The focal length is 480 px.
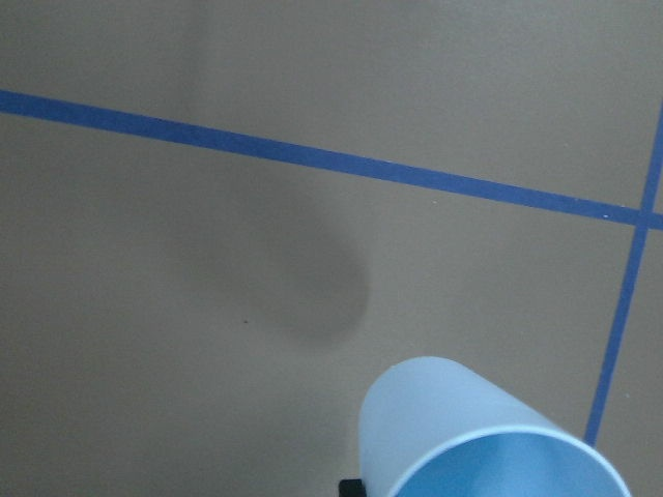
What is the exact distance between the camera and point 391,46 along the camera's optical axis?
0.25 metres

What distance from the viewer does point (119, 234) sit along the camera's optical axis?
0.776 feet

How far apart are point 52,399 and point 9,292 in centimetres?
5.7

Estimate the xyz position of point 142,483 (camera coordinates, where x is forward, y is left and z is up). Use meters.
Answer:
(0.255, 0.100, -0.124)

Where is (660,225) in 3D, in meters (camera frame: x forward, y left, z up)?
(0.301, -0.207, 0.016)

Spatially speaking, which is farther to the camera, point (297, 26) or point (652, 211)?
point (652, 211)

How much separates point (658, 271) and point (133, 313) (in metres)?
0.32

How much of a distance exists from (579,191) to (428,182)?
0.316ft

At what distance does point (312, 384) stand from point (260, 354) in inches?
1.35

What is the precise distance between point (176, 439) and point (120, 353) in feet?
0.18

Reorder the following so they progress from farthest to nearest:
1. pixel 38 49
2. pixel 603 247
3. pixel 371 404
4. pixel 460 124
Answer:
1. pixel 603 247
2. pixel 460 124
3. pixel 38 49
4. pixel 371 404

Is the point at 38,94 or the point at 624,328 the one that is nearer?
the point at 38,94

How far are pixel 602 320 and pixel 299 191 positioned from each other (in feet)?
0.68

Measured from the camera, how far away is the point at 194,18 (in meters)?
0.23

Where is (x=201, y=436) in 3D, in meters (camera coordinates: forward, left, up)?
(0.259, 0.070, -0.100)

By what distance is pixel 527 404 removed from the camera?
299 millimetres

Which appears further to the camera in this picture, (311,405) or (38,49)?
(311,405)

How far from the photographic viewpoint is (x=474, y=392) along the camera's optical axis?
0.564 ft

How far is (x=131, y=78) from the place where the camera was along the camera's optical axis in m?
0.23

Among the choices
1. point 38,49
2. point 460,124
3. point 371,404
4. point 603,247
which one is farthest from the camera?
point 603,247

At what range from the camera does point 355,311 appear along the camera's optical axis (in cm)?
26.7

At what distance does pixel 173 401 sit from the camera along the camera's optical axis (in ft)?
0.83

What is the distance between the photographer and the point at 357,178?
0.845ft
